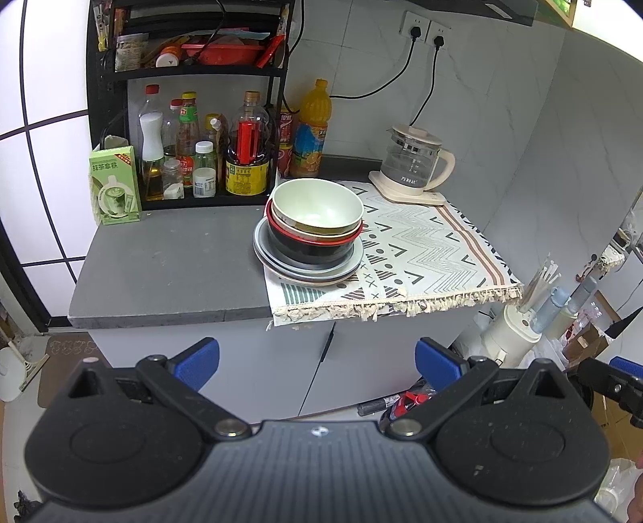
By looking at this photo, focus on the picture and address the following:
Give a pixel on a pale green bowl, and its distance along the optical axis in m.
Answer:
(318, 207), 0.532 m

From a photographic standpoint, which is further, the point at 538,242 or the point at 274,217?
the point at 538,242

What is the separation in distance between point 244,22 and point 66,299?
124.1 centimetres

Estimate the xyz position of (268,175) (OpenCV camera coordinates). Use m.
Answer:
(-0.111, -0.212, 0.644)

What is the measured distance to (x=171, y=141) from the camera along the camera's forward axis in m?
0.60

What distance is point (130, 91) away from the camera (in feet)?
1.77

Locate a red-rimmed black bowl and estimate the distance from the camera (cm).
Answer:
(310,246), 45.4 cm

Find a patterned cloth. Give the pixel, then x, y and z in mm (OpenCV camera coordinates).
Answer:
(422, 250), at (237, -43, 647)

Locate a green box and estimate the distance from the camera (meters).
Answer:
(115, 187), 0.480 meters

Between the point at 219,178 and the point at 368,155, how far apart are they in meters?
0.48

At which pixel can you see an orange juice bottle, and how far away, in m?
[310,129], 0.694 m

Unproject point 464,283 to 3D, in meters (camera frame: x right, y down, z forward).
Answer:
(0.315, 0.030, 0.589)

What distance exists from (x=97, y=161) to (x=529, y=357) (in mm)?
1391

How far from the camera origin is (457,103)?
31.77 inches

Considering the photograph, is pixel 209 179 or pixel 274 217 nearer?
pixel 274 217

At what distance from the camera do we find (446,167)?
2.526ft

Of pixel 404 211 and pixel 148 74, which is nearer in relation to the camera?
pixel 148 74

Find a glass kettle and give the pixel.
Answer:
(414,165)

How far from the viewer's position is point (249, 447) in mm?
52

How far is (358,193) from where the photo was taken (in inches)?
30.73

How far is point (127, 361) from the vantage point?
0.49 metres

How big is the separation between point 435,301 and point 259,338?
0.35 metres

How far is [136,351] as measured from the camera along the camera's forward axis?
46.7cm
